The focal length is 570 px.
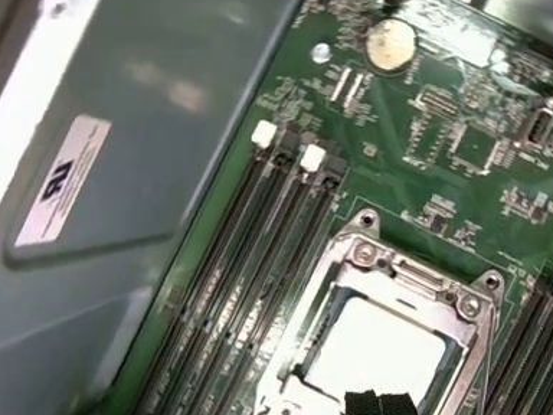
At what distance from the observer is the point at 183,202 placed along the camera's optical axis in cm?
22.0

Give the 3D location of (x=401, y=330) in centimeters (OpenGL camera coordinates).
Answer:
(4.8, -4.8, -21.8)

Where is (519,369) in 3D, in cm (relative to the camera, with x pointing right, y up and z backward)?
(9.6, -6.5, -21.8)

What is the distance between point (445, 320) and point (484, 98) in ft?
0.293

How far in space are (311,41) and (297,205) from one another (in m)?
0.067

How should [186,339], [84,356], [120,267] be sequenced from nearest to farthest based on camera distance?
1. [120,267]
2. [84,356]
3. [186,339]

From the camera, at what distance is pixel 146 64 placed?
0.446 ft

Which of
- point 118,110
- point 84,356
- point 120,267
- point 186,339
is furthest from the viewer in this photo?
point 186,339

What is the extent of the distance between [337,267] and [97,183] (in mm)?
109

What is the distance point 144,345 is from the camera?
24.0 centimetres

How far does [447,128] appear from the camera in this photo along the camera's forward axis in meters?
0.222

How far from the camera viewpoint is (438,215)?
8.75 inches

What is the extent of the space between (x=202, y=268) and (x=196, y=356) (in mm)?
36

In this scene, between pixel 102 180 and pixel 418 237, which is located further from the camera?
pixel 418 237

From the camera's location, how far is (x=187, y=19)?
5.68 inches

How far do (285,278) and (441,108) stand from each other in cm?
9.2

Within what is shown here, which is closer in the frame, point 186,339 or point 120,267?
point 120,267

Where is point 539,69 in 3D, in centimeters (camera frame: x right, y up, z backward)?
(10.5, 5.5, -21.6)

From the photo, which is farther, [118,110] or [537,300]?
[537,300]

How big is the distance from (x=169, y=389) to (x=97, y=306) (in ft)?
0.209

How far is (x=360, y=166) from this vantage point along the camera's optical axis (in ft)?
0.745

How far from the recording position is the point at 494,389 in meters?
0.218

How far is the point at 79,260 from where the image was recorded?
0.514ft
